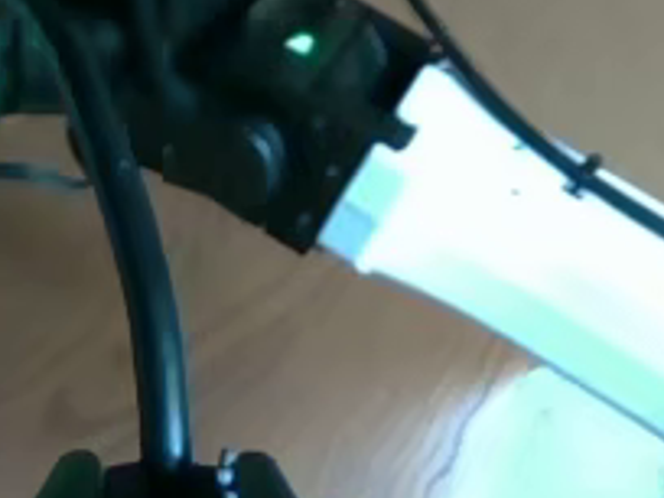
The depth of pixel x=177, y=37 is 33.1 cm.
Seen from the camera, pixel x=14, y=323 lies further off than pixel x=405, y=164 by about 38.9 cm.
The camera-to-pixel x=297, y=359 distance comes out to 86.4 cm.
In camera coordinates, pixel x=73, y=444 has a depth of 70.0 cm.
